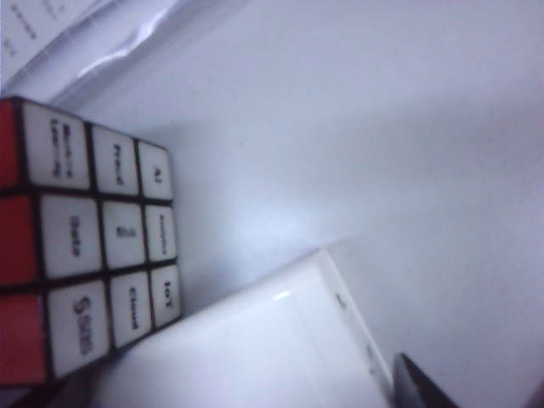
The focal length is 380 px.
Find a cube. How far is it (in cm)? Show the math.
Location: (93, 237)
Edge pixels: (90, 123), (90, 363)
Size in the image = 363 − 123 = 240 px
True size ≈ 5.6 cm
Distance from the camera = focal length × true size / size in the image = 380 × 5.6 / 240 = 8.9 cm
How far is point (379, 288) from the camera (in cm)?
11.6
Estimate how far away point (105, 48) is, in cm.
13.1
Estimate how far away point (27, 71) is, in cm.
13.4
